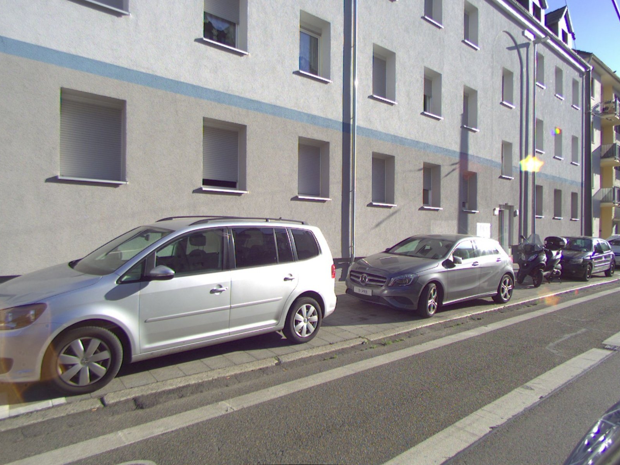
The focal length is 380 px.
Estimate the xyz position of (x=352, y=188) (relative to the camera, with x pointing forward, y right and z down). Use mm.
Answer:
(10707, 1157, -1163)

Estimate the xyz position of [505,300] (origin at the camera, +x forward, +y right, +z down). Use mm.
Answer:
(8623, 4304, 1449)

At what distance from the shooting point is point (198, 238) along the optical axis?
205 inches

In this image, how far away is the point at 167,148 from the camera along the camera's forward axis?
7487mm

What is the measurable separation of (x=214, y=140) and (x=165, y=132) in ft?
4.08

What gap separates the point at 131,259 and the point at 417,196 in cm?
1037

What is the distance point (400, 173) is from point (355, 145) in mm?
2204

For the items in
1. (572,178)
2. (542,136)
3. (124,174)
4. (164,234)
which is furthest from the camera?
(572,178)

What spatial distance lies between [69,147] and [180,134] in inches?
77.3

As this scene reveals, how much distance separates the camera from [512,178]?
17.0 m

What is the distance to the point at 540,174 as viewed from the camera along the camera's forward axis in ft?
61.4

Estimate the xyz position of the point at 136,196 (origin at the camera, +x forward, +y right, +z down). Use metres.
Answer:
(7.15, -3.27, -0.66)

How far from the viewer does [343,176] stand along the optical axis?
10.5 m

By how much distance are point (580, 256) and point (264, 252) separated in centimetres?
1188

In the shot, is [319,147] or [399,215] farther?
[399,215]

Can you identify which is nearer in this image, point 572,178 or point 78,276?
point 78,276

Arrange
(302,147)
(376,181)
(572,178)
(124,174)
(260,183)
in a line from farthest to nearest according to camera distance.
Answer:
(572,178)
(376,181)
(302,147)
(260,183)
(124,174)

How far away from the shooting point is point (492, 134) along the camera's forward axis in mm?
15662

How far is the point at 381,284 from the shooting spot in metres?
6.97

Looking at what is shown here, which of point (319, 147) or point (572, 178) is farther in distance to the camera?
point (572, 178)

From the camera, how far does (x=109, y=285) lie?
3708mm

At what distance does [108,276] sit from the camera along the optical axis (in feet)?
12.2

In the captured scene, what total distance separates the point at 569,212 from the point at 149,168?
72.1 feet
